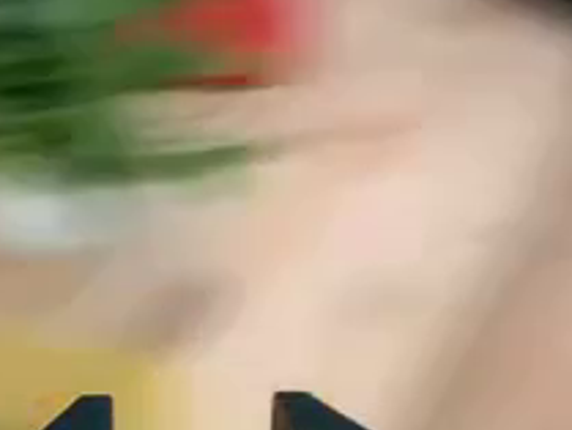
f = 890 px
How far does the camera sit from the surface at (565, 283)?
0.507 m
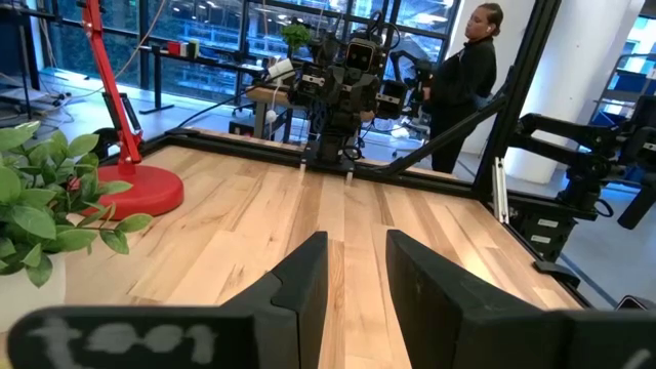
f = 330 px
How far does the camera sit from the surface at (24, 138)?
0.218 m
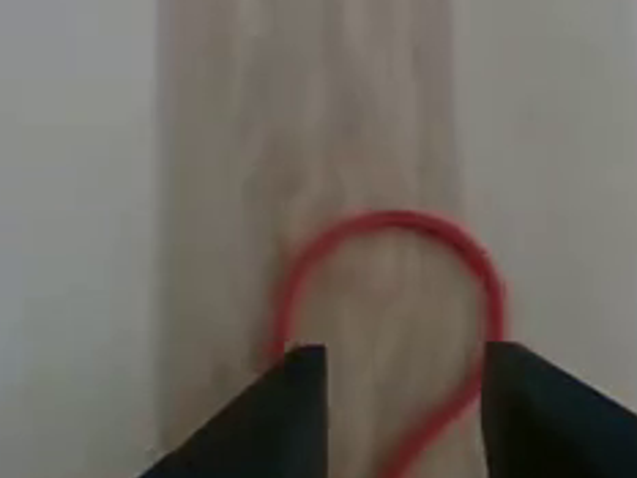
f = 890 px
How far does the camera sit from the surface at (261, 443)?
0.077 m
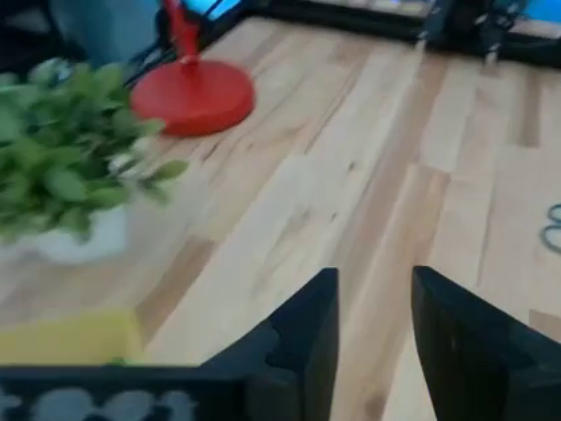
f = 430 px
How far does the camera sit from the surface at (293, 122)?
0.529 m
